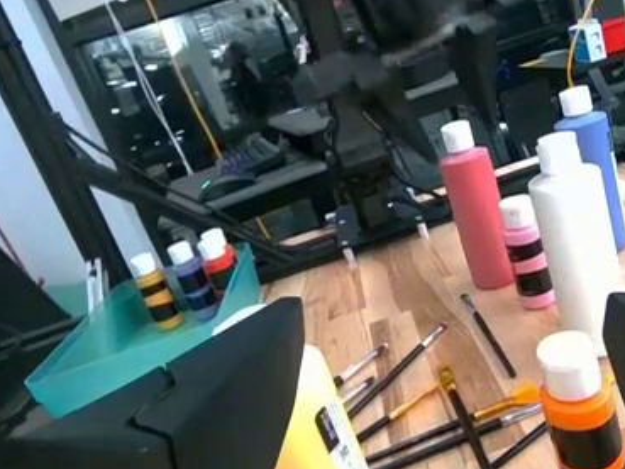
Can you tell me whether the spot at (166, 356) or the orange-and-black striped bottle @ (580, 425) is closer to the camera?
orange-and-black striped bottle @ (580, 425)

For this image, is the spot at (410, 49) less than 820 millimeters away from the camera?
Yep.

Is the spot at (493, 420) located more distant from the camera compared to the spot at (329, 327)?
Nope.

